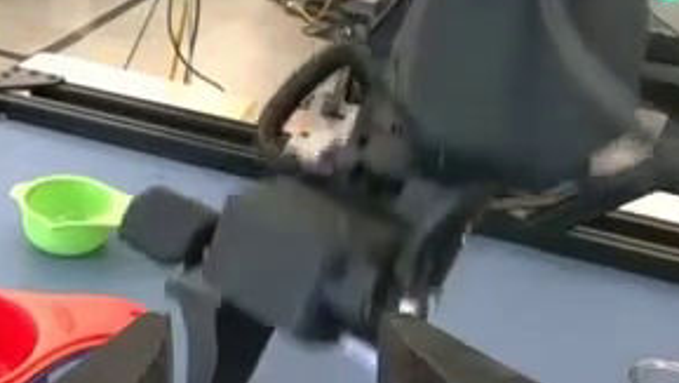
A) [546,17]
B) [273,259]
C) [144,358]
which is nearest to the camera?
[144,358]

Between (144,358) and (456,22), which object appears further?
(456,22)

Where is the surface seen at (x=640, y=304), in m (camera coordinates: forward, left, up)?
(0.603, -0.217, -0.084)

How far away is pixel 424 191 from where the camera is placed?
233mm

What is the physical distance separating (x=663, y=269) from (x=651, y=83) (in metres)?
0.396

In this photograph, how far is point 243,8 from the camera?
13.646 feet

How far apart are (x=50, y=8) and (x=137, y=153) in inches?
131.82

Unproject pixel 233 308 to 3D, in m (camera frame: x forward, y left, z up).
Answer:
(0.290, 0.041, -0.045)

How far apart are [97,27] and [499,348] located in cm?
335.7

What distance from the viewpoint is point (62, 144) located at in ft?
2.095

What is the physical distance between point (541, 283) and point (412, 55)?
417 mm

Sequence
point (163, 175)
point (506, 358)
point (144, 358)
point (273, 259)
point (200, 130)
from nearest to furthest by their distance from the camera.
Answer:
point (144, 358), point (273, 259), point (506, 358), point (163, 175), point (200, 130)

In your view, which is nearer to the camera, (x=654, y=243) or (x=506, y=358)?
(x=506, y=358)

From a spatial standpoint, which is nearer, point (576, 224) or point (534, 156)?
point (534, 156)

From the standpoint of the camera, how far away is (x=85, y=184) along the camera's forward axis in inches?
20.64

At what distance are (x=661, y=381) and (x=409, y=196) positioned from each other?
0.365m

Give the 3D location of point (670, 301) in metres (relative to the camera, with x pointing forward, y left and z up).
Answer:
(0.615, -0.243, -0.083)

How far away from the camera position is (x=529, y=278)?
0.603 meters

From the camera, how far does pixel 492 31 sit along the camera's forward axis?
0.205 metres

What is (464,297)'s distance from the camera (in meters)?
0.561

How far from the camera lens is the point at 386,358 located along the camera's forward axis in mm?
103

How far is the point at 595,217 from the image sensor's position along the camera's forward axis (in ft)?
2.197

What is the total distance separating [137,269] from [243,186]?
160 mm
